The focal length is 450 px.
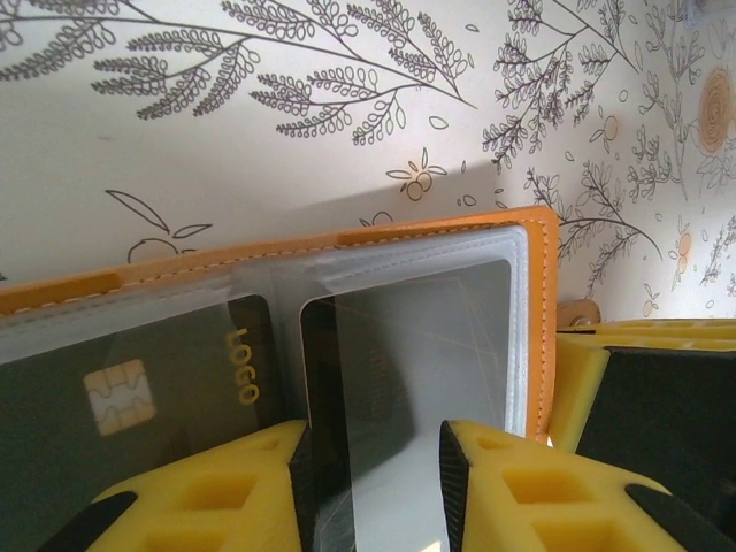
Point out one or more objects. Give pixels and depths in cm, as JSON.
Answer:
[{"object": "dark card", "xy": [185, 346], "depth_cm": 7.6}, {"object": "grey card", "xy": [403, 346], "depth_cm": 9.7}, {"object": "orange card holder", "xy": [543, 312], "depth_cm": 11.8}]

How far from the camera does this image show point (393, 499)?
10.2 cm

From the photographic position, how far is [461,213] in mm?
126

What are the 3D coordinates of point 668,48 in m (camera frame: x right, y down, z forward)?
(0.120, -0.092, 0.179)

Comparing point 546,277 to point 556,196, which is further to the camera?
point 556,196

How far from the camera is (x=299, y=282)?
0.09 m

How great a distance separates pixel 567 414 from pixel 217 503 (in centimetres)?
9.3

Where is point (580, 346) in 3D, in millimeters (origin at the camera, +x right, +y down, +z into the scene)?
(56, 19, 121)

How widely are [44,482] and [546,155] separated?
0.487 ft

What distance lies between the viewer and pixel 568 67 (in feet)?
0.47

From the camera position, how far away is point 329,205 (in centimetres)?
10.1

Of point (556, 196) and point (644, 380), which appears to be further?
point (556, 196)

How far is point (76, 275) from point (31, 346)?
0.046ft

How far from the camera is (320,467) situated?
91mm

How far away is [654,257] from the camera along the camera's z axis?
201mm

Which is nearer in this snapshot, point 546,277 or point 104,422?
point 104,422

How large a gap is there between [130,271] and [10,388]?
0.02 metres

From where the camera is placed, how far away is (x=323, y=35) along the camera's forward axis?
94mm
